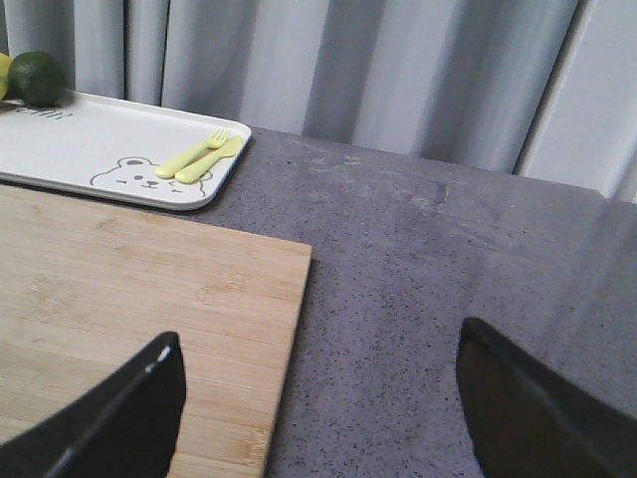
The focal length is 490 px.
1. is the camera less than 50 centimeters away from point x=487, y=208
No
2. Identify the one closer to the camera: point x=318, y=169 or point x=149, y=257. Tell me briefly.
Looks like point x=149, y=257.
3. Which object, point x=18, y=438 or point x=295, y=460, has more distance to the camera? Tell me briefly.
I think point x=295, y=460.
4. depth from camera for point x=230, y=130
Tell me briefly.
I'd estimate 69.1 centimeters.
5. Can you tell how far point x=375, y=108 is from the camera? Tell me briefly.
74.9 centimeters.
